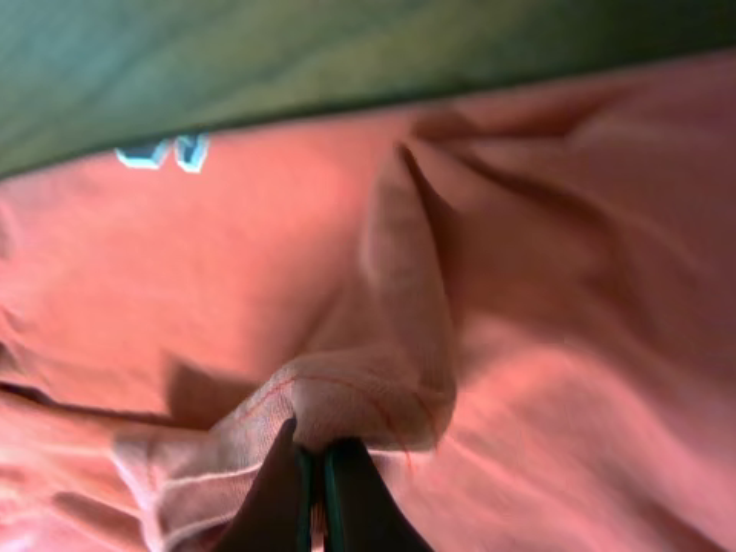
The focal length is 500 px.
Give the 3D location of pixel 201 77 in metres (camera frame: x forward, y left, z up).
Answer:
(0.162, 0.056, 0.067)

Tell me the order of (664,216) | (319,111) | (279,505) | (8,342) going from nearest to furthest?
(279,505) → (664,216) → (319,111) → (8,342)

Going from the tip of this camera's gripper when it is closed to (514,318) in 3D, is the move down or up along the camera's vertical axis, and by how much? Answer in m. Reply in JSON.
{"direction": "up", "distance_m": 0.024}

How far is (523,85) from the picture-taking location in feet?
0.384

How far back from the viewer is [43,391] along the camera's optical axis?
0.229m

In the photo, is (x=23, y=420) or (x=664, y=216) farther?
(x=23, y=420)

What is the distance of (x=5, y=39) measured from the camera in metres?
0.215

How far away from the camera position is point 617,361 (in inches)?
4.72

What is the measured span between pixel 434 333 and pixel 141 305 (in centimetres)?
12.4

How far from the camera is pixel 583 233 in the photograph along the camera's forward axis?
0.120 meters

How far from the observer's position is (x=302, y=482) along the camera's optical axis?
0.068 meters

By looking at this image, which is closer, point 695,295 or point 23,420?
point 695,295

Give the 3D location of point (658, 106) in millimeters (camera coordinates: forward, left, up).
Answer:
(107, -59, 34)

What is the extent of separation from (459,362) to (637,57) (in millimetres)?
79

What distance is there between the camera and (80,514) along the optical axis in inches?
9.50

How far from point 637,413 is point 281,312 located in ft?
0.326

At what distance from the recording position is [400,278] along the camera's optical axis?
0.131m

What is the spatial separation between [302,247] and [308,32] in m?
0.062

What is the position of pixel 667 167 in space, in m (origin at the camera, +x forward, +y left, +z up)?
(0.110, -0.062, 0.022)

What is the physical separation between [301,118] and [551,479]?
120mm

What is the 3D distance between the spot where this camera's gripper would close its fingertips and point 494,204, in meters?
0.074

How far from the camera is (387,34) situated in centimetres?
13.0

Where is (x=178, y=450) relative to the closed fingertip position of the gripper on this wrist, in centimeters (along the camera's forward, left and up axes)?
(8.4, 6.0, -3.0)

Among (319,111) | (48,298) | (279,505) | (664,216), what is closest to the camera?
(279,505)

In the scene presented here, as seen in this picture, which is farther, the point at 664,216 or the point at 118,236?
the point at 118,236

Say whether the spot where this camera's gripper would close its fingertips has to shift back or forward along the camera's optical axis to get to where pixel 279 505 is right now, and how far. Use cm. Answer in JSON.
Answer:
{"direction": "back", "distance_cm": 3.3}

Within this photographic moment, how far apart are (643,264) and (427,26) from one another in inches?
2.97
